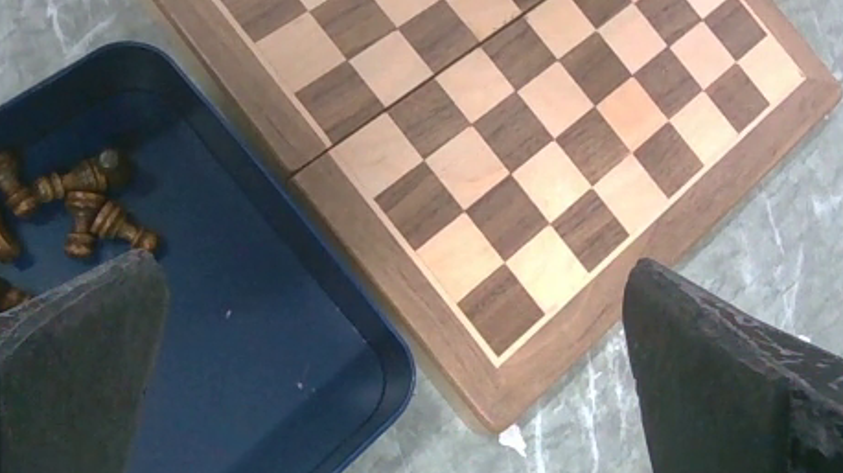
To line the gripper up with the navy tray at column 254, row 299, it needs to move 68 millimeters left.
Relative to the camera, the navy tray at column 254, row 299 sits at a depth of 348 millimeters.
